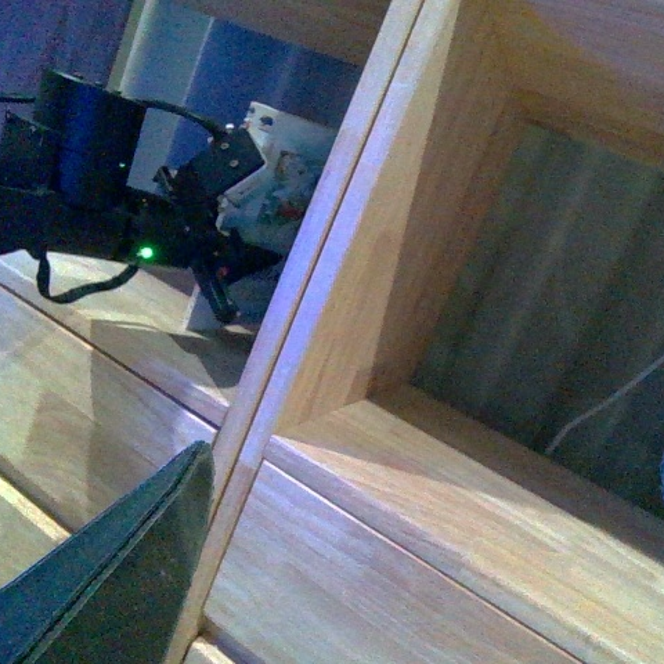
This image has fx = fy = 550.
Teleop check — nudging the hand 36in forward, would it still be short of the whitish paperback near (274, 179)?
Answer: no
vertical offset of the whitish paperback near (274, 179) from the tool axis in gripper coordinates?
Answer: 1.7in down
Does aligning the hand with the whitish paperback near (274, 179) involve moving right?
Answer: no
